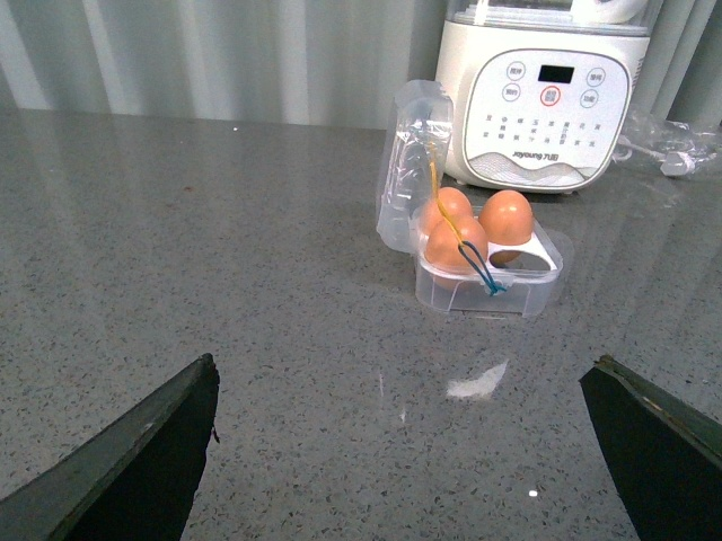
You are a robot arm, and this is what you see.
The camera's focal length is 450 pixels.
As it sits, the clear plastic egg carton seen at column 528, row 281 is 3.6 cm tall.
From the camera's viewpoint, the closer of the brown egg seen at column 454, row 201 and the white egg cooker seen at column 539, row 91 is the brown egg.
